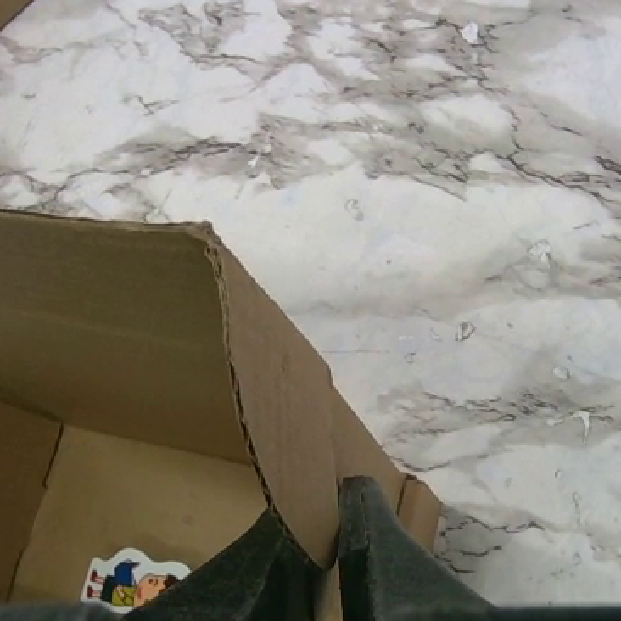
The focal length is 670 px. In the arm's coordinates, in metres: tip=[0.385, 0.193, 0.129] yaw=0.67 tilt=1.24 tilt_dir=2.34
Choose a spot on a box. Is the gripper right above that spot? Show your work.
Box: at (155, 406)
Spot straight below the gripper: (418, 550)
Offset right in the picture: about -0.072 m
Offset up in the picture: about 0.039 m
Picture right, in the arm's axes = (cos(yaw), sin(yaw)) = (cos(0.67), sin(0.67)) = (0.784, 0.621)
Picture up, in the arm's axes = (-sin(yaw), cos(yaw)) = (-0.621, 0.784)
Move = offset right * picture right + offset up * picture up = -0.072 * (0.784, 0.621) + 0.039 * (-0.621, 0.784) = (-0.081, -0.014) m
New position = tip + move = (0.385, 0.193) + (-0.081, -0.014) = (0.304, 0.179) m
Length of the move = sqrt((-0.081)^2 + (-0.014)^2) = 0.082 m
Lined up (within 0.02 m)? 0.082 >= 0.02, so no
